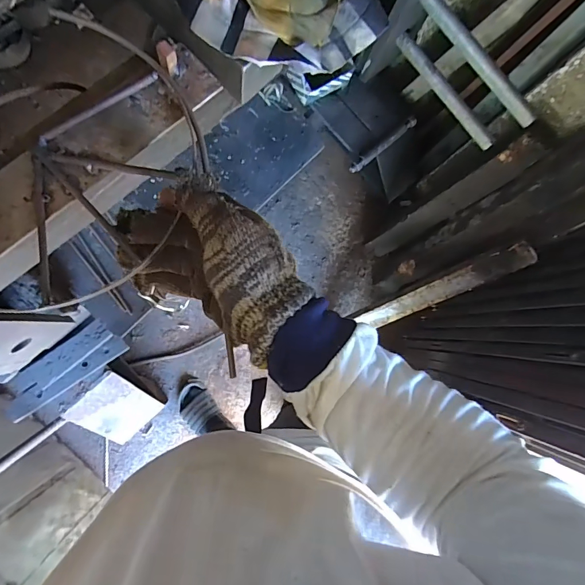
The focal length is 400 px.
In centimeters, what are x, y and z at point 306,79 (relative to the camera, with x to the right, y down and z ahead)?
(3.1, -47.6, 89.8)

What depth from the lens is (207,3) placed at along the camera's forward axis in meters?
0.277

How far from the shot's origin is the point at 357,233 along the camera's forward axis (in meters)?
1.376

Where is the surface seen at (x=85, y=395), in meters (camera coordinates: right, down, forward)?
(-0.515, 0.256, 0.998)

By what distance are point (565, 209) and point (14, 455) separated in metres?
1.254

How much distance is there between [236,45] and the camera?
0.938 feet

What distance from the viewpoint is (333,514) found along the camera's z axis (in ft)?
0.889

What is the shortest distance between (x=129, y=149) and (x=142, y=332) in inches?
41.06

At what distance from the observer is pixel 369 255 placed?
137.1 cm

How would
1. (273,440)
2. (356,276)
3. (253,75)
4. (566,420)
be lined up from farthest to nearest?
(356,276)
(566,420)
(273,440)
(253,75)

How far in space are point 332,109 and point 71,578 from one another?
38.58 inches

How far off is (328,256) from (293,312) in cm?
110.1

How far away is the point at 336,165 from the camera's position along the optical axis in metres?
1.356

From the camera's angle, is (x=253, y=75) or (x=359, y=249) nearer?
(x=253, y=75)

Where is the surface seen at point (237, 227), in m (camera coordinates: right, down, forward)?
(-0.038, -0.044, 0.274)

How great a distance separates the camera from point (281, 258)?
11.25 inches

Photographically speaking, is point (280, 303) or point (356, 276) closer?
point (280, 303)

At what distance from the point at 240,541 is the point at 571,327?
28.13 inches

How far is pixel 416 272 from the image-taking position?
1175 mm

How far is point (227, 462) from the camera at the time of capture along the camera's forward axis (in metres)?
0.323

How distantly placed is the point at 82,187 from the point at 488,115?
3.157ft

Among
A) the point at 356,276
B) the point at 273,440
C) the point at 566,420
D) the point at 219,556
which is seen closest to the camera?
the point at 219,556

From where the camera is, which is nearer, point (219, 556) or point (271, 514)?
point (219, 556)
